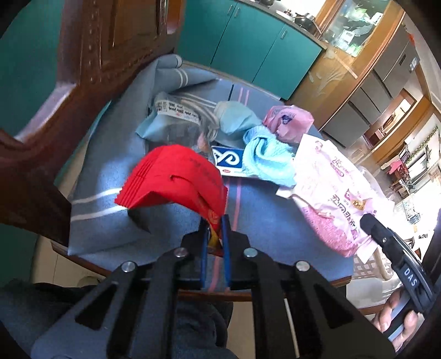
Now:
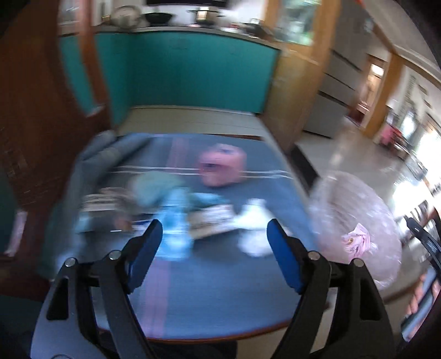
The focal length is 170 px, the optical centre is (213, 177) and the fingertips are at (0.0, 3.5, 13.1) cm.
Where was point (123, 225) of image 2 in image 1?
[203, 145]
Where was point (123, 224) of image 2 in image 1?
[203, 144]
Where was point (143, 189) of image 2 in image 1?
[225, 114]
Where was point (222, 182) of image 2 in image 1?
[288, 138]
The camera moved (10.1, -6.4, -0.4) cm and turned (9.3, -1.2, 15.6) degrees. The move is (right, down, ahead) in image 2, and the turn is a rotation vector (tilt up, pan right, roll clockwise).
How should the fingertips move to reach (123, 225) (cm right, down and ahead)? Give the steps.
Same point in image 1: (203, 145)
Lens distortion: too large to triangulate
Depth by eye ≈ 18.9 cm
Right of the camera ≈ -11.5 cm
Down from the camera ≈ 6.1 cm
From the fingertips = (right, down, depth) - fingertips = (-11.5, 6.1, 18.9) - (0.0, 3.5, 13.1) = (-11.5, 2.6, 5.8) cm
Between the fingers? no
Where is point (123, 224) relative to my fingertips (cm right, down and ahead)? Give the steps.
Same point in image 1: (203, 144)
Lens distortion: too large to triangulate
Depth by eye ≈ 19.0 cm
Right of the camera ≈ -11.5 cm
Down from the camera ≈ 6.0 cm
From the fingertips = (right, down, depth) - fingertips = (-11.5, 6.0, 19.0) - (0.0, 3.5, 13.1) = (-11.5, 2.5, 5.9) cm
Between the fingers? no
